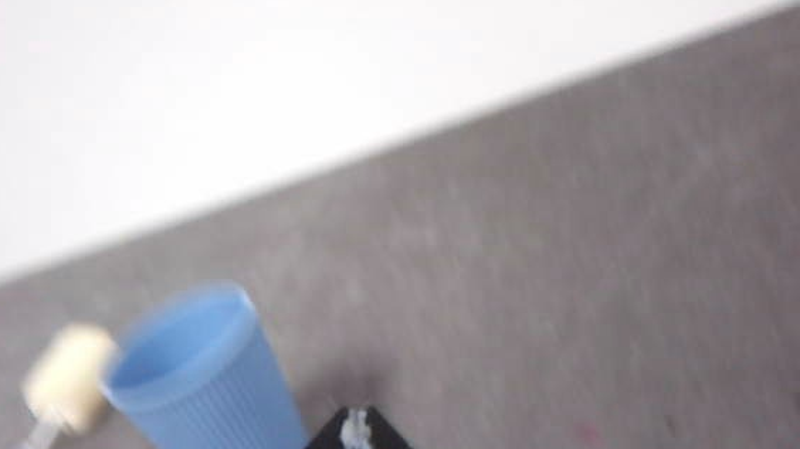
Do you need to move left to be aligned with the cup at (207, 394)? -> Yes
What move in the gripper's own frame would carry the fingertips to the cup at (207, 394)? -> 68 mm to the left; 73 mm down; 140 mm forward
